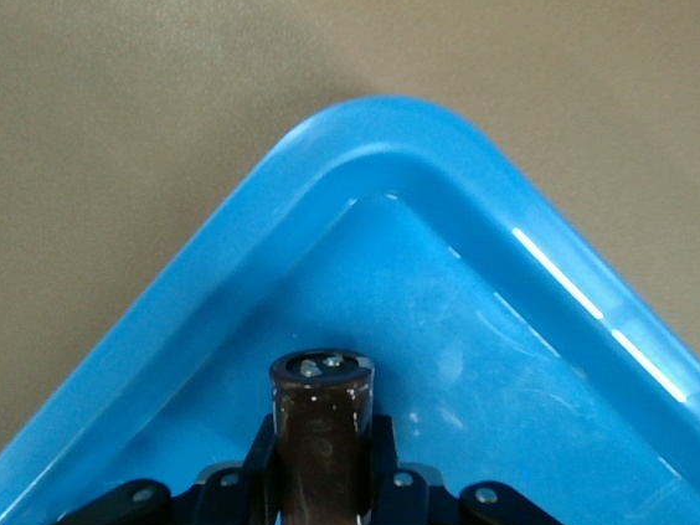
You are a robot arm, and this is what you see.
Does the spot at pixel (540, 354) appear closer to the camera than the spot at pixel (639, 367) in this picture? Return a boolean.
false
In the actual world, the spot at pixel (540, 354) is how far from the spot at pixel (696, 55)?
10.1 centimetres
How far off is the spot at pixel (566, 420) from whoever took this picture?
15.7 centimetres
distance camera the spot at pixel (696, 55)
14.3 centimetres
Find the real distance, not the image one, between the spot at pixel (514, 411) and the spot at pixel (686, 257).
7.4 centimetres
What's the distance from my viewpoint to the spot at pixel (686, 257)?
15.1 centimetres
